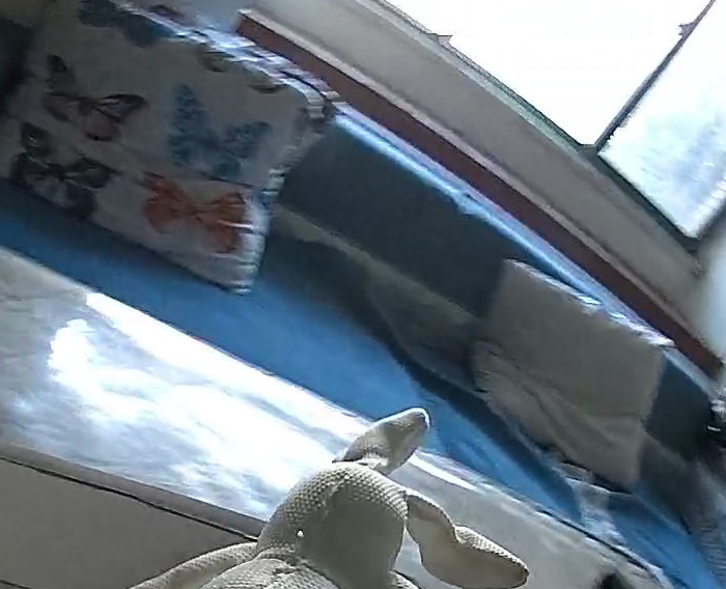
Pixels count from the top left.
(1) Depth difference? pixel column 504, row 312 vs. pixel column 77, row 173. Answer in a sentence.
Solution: The range offset of pixel column 504, row 312 beyond pixel column 77, row 173 is 0.62 m.
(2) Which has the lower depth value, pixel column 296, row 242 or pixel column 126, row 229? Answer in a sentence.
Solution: Looking at pixel column 296, row 242 and pixel column 126, row 229, what sits nearer the lens is pixel column 126, row 229.
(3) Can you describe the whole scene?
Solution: The tilted view shows a long seat covered in blue fabric beneath a bright window, with a butterfly-patterned cushion and a plain pale cushion resting on it. In front is a pale surface with a bright reflection. A cream textured soft toy with long ears is at the bottom of the view.
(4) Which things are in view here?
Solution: A long-eared plush toy, a butterfly-print cushion, a plain pale cushion, a blue-covered seat, a shiny pale surface and a window are in view.
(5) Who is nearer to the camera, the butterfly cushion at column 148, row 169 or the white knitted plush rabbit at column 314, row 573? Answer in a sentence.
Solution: Looking at the butterfly cushion at column 148, row 169 and the white knitted plush rabbit at column 314, row 573, what sits nearer the lens is the white knitted plush rabbit.
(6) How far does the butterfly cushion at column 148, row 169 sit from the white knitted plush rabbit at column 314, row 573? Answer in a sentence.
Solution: distance from the white knitted plush rabbit at column 314, row 573 to the butterfly cushion at column 148, row 169 is roughly 1.40 m
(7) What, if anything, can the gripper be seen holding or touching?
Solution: Nothing visible; no gripper in view
